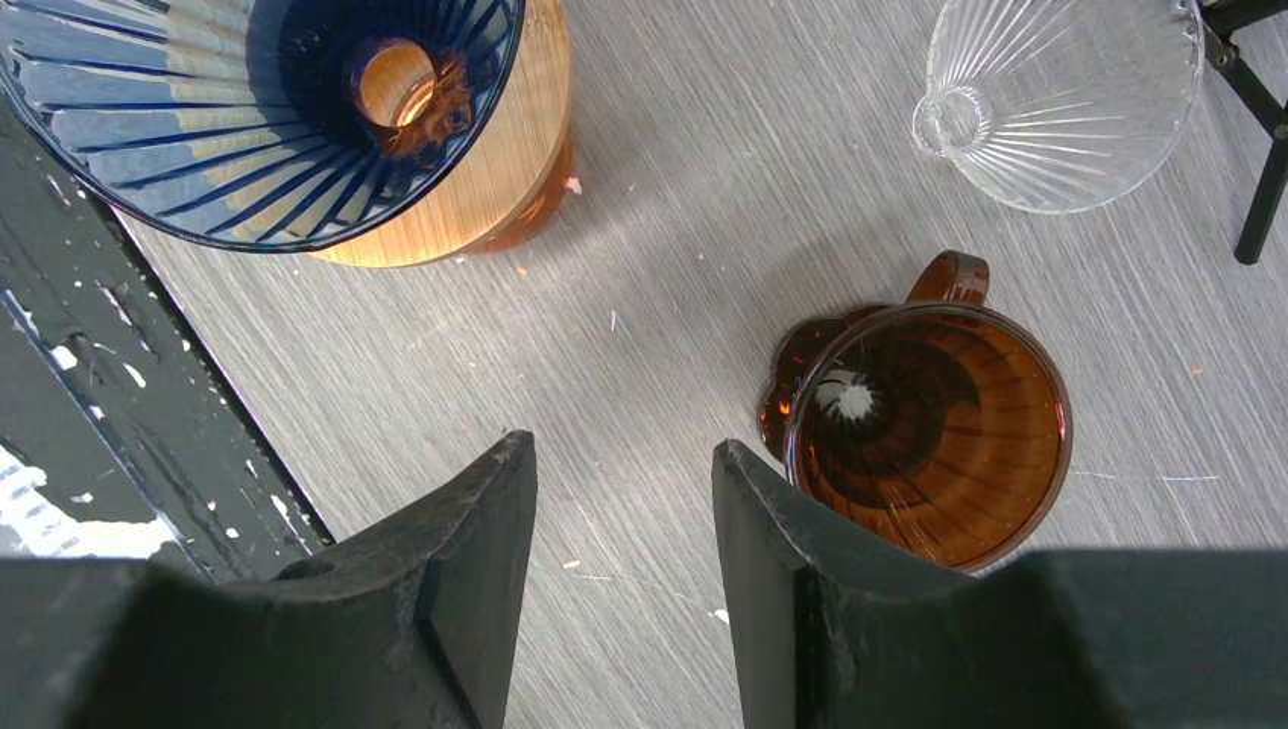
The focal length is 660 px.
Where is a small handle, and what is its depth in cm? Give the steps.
Location: (954, 277)
Opposite edges: (921, 274), (987, 279)
Apparent span = √((987 − 921)² + (279 − 274)²) = 66 px
Real span ≈ 2.5 cm
Depth = focal length × real span / apparent span = 660 × 2.5 / 66 = 25.0 cm
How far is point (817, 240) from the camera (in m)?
0.308
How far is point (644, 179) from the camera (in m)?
0.304
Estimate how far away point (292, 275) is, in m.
0.309
